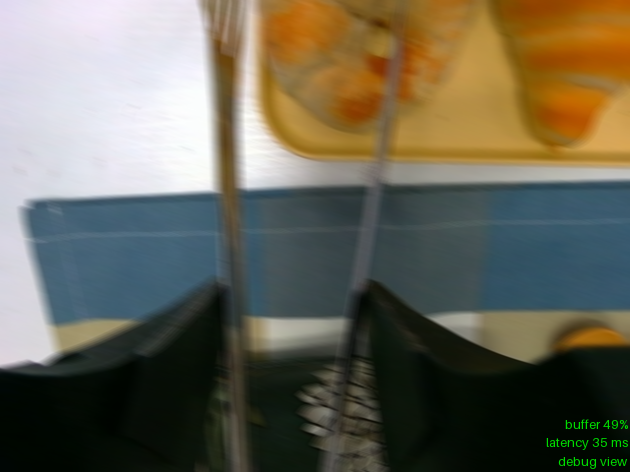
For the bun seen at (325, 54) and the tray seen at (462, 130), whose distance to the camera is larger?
tray
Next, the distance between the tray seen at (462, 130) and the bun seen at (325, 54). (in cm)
9.3
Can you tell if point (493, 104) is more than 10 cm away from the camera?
Yes.
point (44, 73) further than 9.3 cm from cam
Yes.
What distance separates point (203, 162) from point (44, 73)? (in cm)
10.3
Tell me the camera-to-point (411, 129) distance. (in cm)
21.6
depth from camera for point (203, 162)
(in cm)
22.7
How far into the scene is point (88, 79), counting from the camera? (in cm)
21.8
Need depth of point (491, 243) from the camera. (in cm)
23.1
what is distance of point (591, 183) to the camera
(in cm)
22.0
